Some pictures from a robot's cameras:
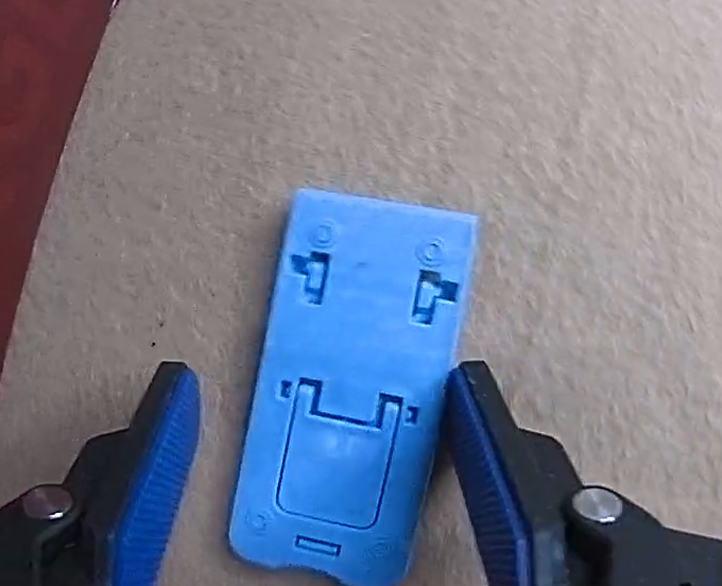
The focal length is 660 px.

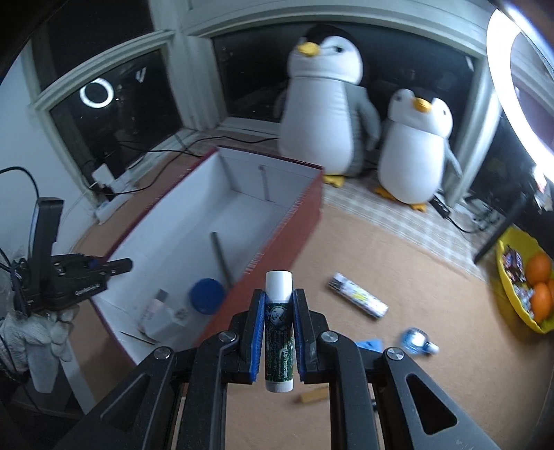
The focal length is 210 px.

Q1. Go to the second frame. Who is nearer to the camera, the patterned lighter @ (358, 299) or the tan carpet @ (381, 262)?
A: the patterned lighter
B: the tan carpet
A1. A: the patterned lighter

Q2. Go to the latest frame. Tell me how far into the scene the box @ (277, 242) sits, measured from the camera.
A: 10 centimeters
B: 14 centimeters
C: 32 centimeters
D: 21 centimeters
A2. D: 21 centimeters

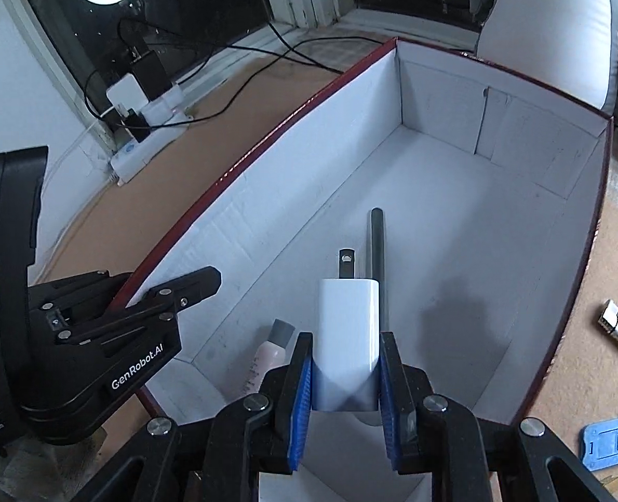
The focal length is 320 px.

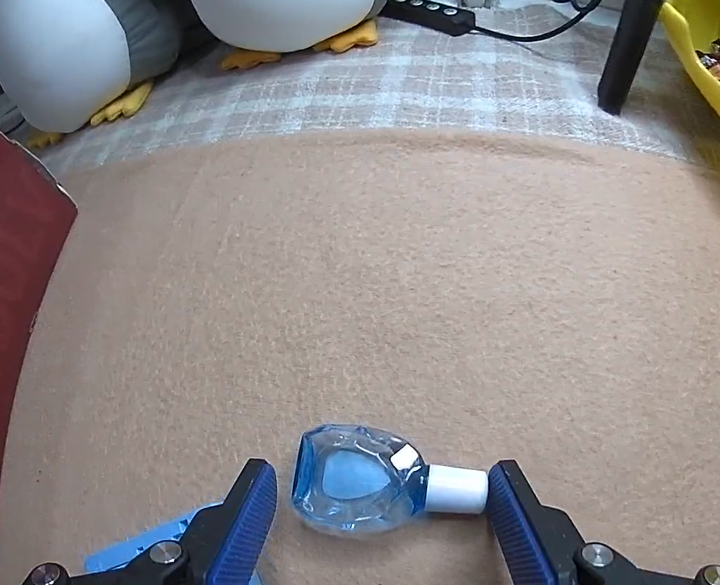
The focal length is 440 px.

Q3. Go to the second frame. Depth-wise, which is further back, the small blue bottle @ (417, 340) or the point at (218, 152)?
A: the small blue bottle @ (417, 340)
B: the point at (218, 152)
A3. B: the point at (218, 152)

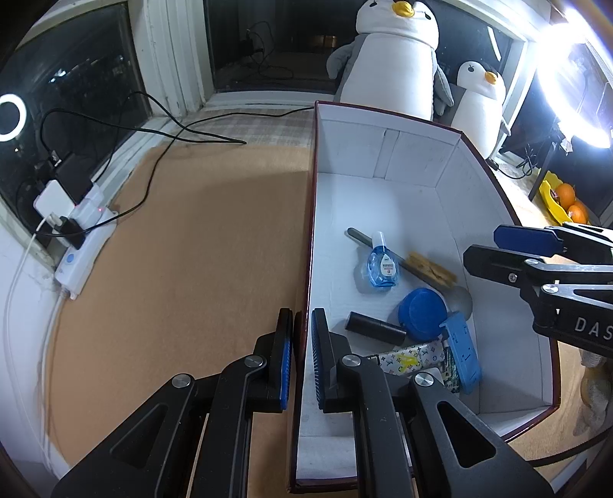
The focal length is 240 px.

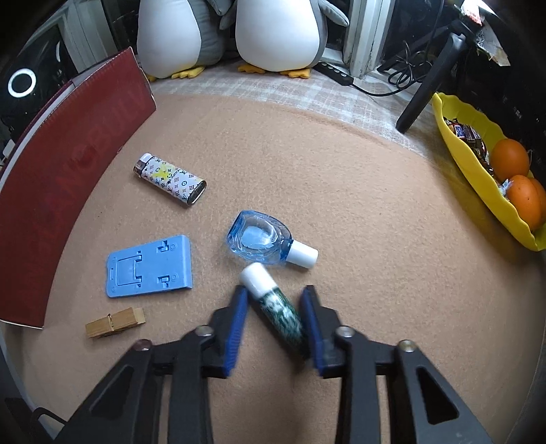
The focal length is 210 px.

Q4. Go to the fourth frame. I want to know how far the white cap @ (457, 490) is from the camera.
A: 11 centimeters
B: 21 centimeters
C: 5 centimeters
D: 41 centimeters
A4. A: 11 centimeters

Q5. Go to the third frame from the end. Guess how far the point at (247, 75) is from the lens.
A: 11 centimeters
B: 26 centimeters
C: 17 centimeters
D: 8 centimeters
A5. B: 26 centimeters

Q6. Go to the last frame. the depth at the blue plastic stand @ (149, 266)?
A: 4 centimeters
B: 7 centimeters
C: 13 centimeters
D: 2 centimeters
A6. C: 13 centimeters

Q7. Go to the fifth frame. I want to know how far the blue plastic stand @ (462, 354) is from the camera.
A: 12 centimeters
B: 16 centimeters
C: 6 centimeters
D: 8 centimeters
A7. B: 16 centimeters

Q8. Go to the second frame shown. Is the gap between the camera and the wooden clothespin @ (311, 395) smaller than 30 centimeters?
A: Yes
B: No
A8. A: Yes

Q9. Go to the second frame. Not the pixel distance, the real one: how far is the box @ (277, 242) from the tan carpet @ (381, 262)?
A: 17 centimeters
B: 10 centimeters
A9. A: 17 centimeters

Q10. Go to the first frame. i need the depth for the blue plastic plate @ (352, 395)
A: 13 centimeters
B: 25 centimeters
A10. A: 13 centimeters

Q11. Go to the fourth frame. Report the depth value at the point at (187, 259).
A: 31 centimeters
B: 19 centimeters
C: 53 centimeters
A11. B: 19 centimeters

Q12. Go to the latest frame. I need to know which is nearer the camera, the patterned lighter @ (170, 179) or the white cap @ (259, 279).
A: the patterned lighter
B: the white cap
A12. B: the white cap

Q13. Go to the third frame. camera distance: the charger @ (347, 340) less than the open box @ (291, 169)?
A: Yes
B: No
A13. A: Yes

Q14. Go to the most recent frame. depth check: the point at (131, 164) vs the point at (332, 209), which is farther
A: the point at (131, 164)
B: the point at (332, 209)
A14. A: the point at (131, 164)

